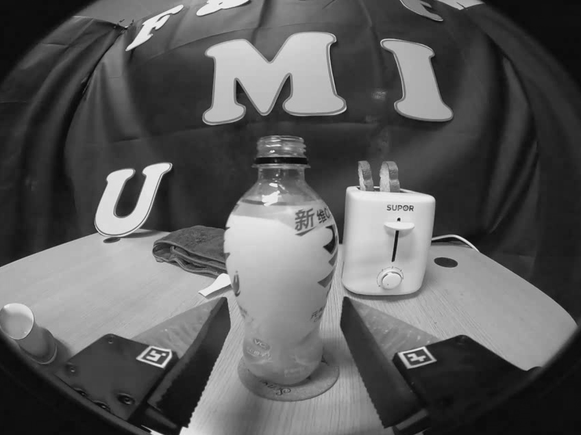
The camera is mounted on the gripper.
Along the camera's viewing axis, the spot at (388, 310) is 249 mm out.
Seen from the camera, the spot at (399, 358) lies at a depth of 66 mm.
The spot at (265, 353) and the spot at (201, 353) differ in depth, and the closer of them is the spot at (201, 353).
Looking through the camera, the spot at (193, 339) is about 86 mm away.
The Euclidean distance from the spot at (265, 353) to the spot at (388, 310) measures 199 mm.
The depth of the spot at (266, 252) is 97 mm.
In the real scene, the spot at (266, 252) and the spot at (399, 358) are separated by 83 mm, point to point.
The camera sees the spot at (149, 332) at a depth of 83 mm.
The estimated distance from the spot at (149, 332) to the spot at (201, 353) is 33 mm.
